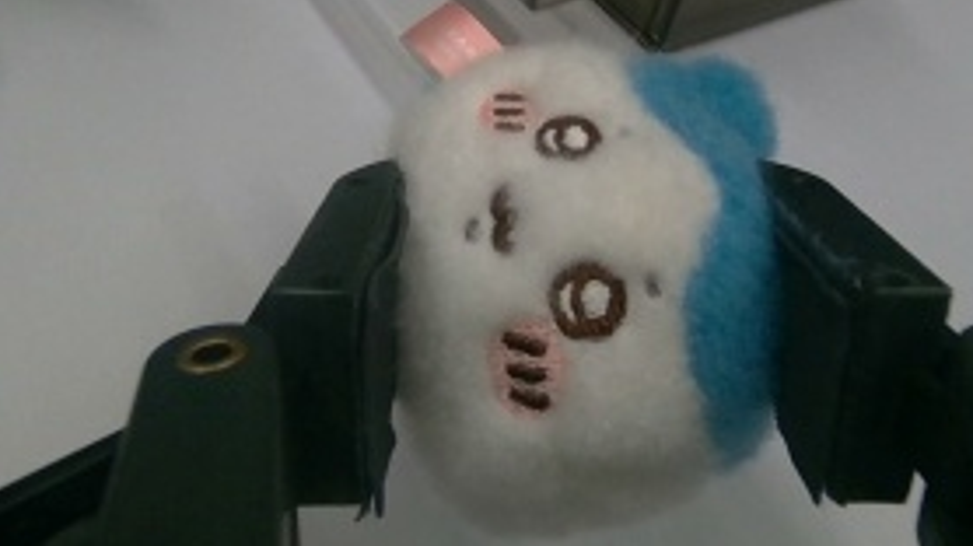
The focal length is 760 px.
> the small plush toy how wide
Answer in millimetres. Leave out the unit.
40
> Estimate how far from the lens the small plush toy is. Answer in millimetres. Leave out the unit.
80
